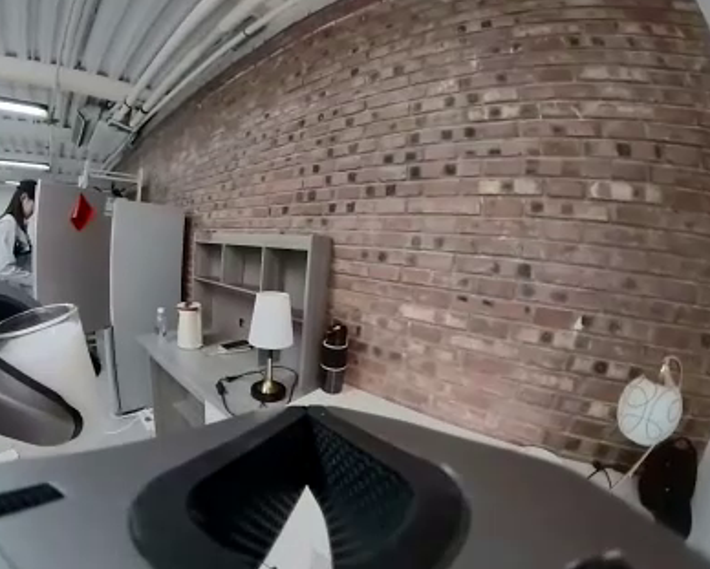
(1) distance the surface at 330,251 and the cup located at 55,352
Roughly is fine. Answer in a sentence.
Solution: Measured point to point, the surface at 330,251 and the cup located at 55,352 are 100 centimetres apart.
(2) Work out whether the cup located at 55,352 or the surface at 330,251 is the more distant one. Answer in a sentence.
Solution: In this photo, of the cup located at 55,352 and the surface at 330,251, the more distant one is the surface at 330,251.
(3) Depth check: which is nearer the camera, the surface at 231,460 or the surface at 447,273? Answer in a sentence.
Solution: Between the surface at 231,460 and the surface at 447,273, the one more in the foreground is the surface at 231,460.
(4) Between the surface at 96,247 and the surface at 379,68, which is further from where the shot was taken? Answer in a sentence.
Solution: Of the two, the surface at 379,68 and the surface at 96,247, the farther is the surface at 96,247.
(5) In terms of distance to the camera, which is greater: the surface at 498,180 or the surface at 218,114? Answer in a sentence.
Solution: Out of the surface at 498,180 and the surface at 218,114, the one further from the camera is the surface at 218,114.
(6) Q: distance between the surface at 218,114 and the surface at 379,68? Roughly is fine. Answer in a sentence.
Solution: Between the surface at 218,114 and the surface at 379,68, the distance is 121 centimetres.
